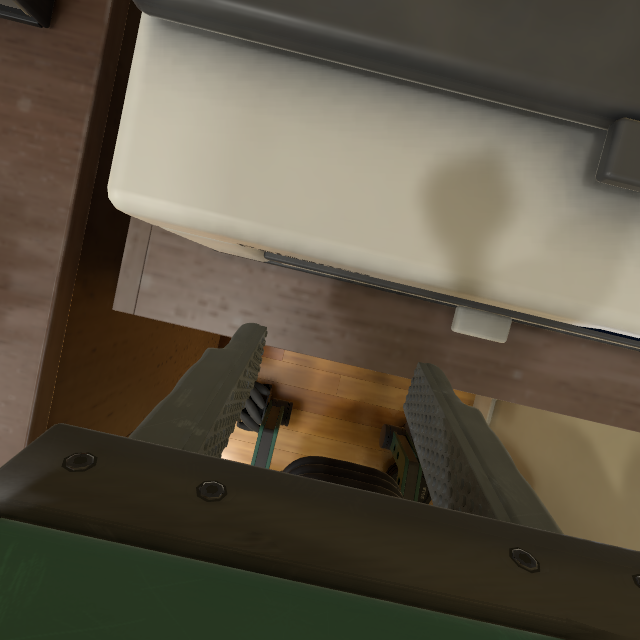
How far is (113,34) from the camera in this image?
320mm

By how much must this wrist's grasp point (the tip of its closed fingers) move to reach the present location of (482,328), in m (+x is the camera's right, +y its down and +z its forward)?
(0.109, -0.015, 0.114)

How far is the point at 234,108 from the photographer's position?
15.3 cm

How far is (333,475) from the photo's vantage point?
2.219ft

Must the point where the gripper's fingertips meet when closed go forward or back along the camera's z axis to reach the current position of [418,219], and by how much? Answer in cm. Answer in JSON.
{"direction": "back", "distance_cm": 2.8}

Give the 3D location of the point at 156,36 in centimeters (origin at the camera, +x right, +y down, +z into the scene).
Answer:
(-5.9, -10.3, 15.1)

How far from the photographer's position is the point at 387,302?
33.6 centimetres

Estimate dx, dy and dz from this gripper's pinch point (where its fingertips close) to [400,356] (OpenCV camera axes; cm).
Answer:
(5.8, 0.8, 15.5)

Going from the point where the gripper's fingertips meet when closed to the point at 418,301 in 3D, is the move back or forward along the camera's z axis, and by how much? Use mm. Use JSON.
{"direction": "forward", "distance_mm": 152}

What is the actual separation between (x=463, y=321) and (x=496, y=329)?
2.5 cm

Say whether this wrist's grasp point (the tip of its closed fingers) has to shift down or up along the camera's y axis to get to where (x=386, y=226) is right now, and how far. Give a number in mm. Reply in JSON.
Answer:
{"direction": "up", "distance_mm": 57}

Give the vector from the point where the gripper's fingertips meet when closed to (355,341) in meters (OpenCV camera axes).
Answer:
(0.021, -0.004, 0.154)

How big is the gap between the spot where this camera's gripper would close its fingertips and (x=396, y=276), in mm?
49

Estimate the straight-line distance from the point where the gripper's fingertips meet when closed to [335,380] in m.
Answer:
0.896

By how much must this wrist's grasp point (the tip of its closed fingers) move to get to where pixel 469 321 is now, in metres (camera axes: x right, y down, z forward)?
(0.100, -0.020, 0.113)

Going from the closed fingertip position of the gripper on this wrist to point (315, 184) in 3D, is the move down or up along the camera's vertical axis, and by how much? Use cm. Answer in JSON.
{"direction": "up", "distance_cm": 7.2}

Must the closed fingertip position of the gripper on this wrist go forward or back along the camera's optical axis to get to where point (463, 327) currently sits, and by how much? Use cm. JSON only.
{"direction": "forward", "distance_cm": 11.4}

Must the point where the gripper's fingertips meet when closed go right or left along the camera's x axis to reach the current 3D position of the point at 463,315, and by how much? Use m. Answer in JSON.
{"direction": "right", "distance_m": 0.095}
